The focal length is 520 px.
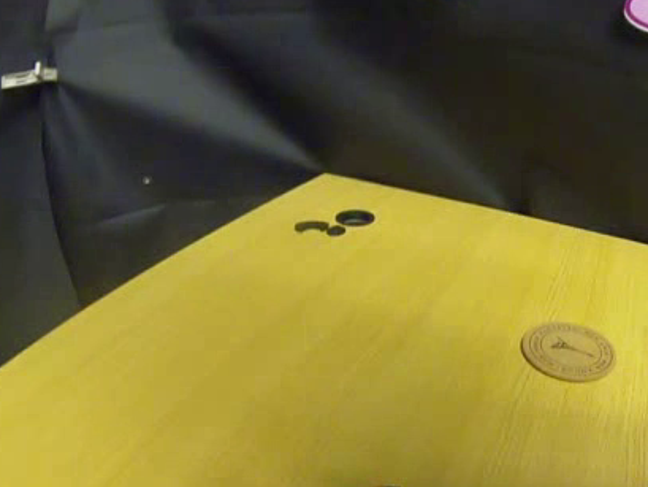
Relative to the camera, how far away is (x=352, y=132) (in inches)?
28.85

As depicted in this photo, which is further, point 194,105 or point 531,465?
point 194,105

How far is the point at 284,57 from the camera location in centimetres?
69.4

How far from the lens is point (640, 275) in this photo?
0.53 meters

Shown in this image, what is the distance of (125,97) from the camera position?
0.74 metres

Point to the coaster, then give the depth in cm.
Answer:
(569, 351), 41.0 cm

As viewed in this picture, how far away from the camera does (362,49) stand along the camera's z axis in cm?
64.7

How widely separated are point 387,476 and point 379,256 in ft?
1.09

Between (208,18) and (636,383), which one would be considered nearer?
(636,383)

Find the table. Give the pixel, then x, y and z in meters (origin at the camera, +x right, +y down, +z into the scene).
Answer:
[406, 387], at (0.061, 0.130, 0.388)

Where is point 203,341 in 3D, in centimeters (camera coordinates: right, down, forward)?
(-11.7, 9.7, 45.7)

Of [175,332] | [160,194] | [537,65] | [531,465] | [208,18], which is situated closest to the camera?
[531,465]

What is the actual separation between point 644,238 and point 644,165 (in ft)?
0.42

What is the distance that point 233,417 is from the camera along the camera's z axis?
1.208 feet

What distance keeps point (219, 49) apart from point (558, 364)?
2.203 feet

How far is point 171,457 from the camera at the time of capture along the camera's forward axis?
33.3 cm

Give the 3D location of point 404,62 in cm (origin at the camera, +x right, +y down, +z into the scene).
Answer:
(8.9, -26.9, 62.9)

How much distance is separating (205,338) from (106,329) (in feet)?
0.37

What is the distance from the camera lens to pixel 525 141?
2.001 feet
